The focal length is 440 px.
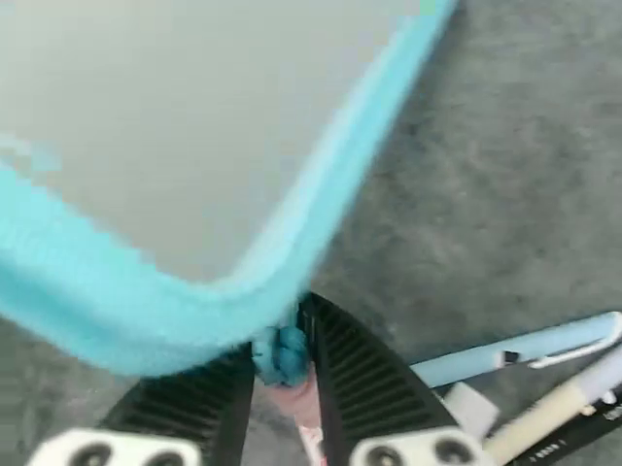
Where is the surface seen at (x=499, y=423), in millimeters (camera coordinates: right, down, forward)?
(81, 86, 198)

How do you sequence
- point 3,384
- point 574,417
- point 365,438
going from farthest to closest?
point 574,417 > point 3,384 > point 365,438

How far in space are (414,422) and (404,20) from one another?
0.630 feet

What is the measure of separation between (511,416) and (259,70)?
194 mm

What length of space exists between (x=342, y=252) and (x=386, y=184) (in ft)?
0.13

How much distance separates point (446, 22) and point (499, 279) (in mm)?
132

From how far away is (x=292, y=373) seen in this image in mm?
121

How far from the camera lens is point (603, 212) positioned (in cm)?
23.0

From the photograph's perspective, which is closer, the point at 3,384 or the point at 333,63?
the point at 3,384

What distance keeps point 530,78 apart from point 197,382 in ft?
0.74

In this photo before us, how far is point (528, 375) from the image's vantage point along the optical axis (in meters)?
0.20

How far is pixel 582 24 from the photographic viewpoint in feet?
0.79

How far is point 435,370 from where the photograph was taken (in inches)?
7.50

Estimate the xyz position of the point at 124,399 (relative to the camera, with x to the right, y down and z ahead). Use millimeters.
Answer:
(-38, 32, 86)

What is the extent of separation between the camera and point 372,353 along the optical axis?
0.10 m

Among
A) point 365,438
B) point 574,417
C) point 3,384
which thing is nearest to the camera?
point 365,438

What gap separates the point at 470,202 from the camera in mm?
218

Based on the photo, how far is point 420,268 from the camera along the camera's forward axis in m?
0.21

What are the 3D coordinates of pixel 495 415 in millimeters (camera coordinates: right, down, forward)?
(74, 77, 186)

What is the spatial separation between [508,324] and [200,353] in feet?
0.53

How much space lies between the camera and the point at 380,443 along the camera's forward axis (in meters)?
0.08

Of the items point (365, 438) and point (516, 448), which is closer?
point (365, 438)

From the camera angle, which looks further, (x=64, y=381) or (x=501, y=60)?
(x=501, y=60)
